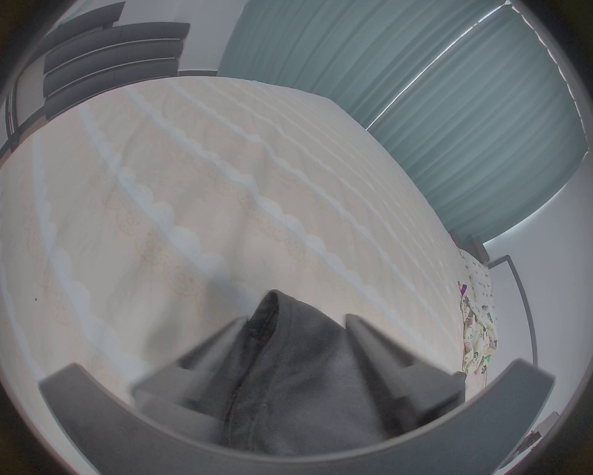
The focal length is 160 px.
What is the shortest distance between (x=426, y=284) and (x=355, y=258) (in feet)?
0.78

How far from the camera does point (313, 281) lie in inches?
5.33

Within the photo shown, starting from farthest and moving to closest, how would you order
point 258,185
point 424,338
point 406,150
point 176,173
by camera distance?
point 406,150, point 424,338, point 258,185, point 176,173

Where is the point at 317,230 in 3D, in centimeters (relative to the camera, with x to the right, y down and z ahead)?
(2.1, -0.7, 16.7)

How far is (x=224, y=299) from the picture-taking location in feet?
0.30

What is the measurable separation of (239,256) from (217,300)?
3.5 centimetres

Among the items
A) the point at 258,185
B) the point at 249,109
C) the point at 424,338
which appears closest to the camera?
the point at 258,185

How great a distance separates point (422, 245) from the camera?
35.8 centimetres

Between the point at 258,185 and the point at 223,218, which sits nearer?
the point at 223,218

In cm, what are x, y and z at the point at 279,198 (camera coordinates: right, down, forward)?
(-1.7, -3.9, 16.1)

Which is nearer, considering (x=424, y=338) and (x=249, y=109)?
(x=424, y=338)

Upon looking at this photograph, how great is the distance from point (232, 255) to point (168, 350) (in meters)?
0.07

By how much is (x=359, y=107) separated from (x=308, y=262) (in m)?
1.49

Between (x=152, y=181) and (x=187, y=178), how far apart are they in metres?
0.03

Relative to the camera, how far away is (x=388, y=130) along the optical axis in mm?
1045

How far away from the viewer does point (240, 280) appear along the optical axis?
0.343 feet

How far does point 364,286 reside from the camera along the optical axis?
16.7 centimetres

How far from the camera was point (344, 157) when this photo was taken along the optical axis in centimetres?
32.5

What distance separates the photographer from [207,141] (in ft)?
0.49

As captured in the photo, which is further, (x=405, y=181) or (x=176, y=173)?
(x=405, y=181)

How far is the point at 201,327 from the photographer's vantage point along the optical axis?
7.8 centimetres

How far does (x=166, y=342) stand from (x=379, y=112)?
1578 millimetres

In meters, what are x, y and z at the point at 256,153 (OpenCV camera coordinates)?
(-0.048, -0.102, 0.179)
